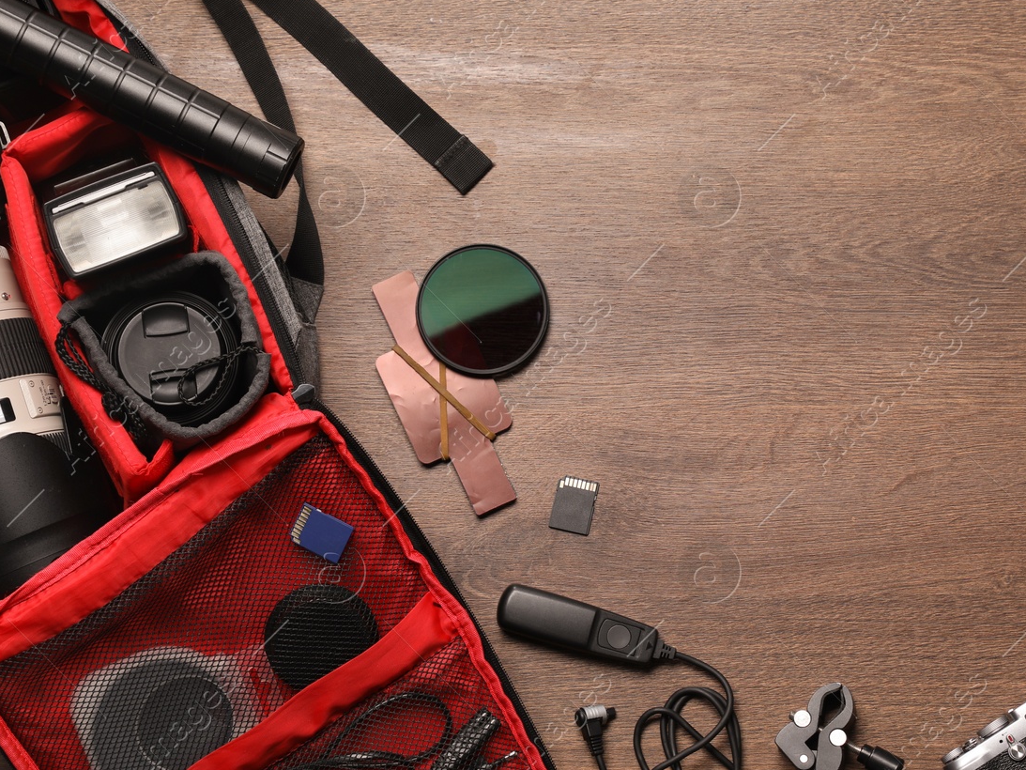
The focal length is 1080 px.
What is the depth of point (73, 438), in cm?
58.9
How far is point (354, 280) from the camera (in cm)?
65.6
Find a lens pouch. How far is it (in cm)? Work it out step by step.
Location: (169, 349)
Edges: (58, 330), (270, 367)
Size in the image = √((270 - 58)² + (367 - 330)²) = 215 px
Physical size ≈ 11.3 cm
Depth = focal length · physical size / size in the image = 1080 · 11.3 / 215 = 56.8 cm
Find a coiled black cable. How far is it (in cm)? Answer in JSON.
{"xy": [677, 758], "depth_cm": 60.4}
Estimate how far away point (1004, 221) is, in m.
0.672
